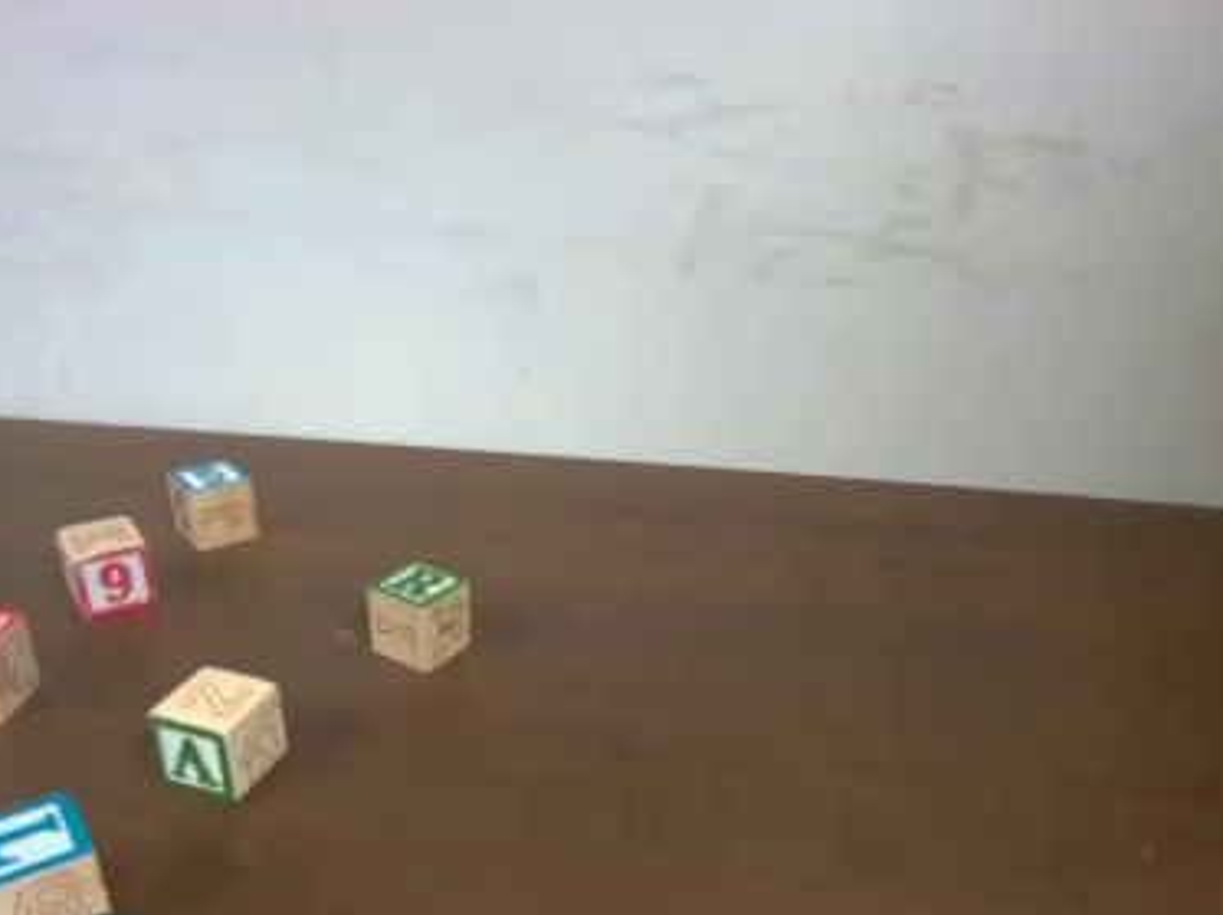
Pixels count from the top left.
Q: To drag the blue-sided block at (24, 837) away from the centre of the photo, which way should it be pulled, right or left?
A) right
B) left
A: B
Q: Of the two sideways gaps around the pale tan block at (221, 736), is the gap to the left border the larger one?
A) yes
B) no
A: B
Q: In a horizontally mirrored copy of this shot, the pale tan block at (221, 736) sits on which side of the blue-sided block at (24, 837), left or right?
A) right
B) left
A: B
